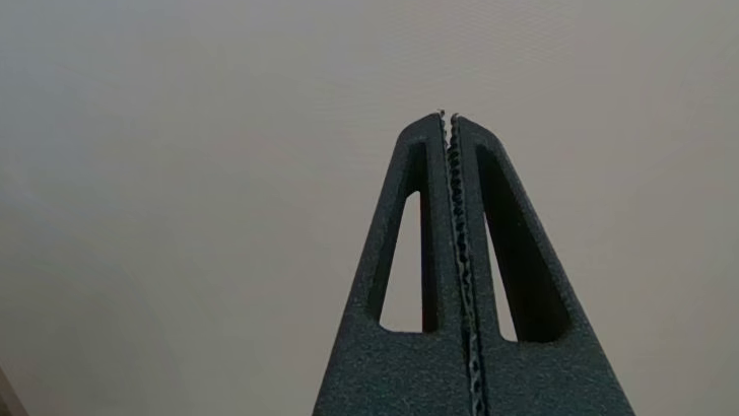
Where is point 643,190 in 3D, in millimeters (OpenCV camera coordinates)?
(228, -15, 538)

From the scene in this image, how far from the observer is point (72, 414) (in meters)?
0.88

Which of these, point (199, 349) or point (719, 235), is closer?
point (719, 235)

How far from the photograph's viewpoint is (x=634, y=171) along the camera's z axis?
52.7cm

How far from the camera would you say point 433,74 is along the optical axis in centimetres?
49.5

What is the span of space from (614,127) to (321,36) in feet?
0.78

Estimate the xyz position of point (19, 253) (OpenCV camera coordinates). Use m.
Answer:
(-0.360, 0.046, 0.684)

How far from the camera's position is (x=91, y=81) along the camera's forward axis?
537 mm

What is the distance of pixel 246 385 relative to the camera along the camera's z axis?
2.562 ft

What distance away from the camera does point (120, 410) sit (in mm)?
853

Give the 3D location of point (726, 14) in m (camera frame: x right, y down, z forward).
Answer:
(0.246, -0.133, 0.436)

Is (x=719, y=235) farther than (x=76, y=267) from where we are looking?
No

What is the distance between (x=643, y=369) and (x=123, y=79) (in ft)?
1.90

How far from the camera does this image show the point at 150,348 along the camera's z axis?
0.76 meters

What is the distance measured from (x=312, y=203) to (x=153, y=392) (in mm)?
383

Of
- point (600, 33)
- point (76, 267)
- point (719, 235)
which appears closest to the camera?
point (600, 33)

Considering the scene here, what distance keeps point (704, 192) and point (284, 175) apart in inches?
13.92

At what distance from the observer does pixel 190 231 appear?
633 mm

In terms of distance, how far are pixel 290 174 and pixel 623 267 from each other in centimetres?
31.3

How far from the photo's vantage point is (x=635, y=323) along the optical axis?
0.64 m

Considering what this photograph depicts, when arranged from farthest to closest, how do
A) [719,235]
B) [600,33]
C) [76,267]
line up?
[76,267]
[719,235]
[600,33]

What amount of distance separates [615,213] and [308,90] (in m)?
0.28

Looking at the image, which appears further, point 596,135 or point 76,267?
point 76,267
